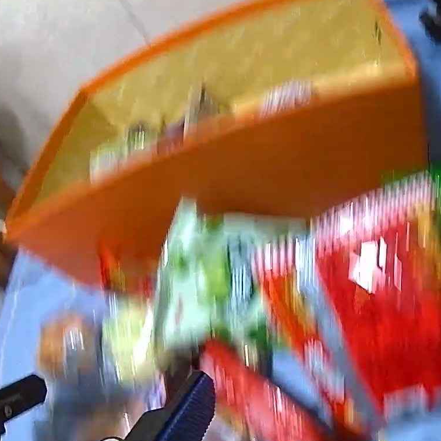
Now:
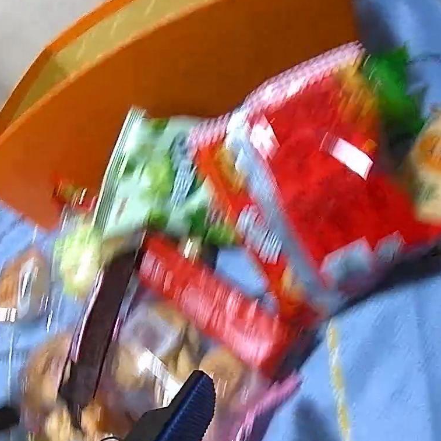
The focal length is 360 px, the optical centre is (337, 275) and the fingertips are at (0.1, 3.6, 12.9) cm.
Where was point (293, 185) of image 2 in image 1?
[359, 328]
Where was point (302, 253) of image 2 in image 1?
[365, 391]
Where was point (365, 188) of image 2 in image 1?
[426, 335]
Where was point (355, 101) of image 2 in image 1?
[430, 255]
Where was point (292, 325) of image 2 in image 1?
out of view
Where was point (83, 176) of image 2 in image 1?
[130, 250]
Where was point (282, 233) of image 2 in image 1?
[347, 372]
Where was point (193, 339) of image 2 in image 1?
out of view
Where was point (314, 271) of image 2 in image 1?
[376, 409]
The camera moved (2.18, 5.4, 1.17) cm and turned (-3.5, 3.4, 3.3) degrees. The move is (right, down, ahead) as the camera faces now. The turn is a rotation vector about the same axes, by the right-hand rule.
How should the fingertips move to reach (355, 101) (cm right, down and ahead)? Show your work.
Same point in image 1: (430, 255)
Lens distortion: too large to triangulate
Depth ≈ 13.9 cm
Right of the camera ≈ 0.7 cm
Down from the camera ≈ -7.3 cm
Offset = (right, down, depth) - fingertips = (0.7, -7.3, 13.9) - (0.1, 3.6, 12.9) = (0.6, -10.9, 1.0) cm
Between the fingers? no
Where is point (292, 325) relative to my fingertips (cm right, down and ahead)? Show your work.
Same point in image 1: out of view, so can't triangulate
Depth ≈ 17.1 cm
Right of the camera = (x - centre x) · depth / focal length = (292 - 337) · 17.1 / 360 = -2.1 cm
Down from the camera = (y - centre y) · depth / focal length = (325 - 275) · 17.1 / 360 = 2.4 cm
Offset = (right, down, depth) - fingertips = (-2.1, 2.4, 17.1) - (0.1, 3.6, 12.9) = (-2.2, -1.2, 4.2) cm
Between the fingers? no
